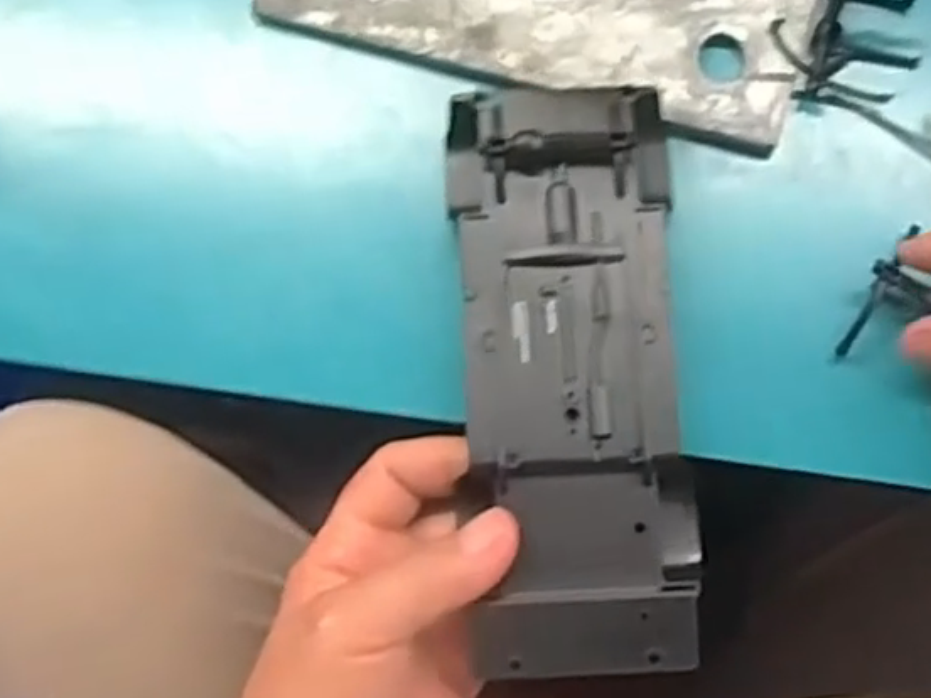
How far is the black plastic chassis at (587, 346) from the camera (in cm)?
34.9
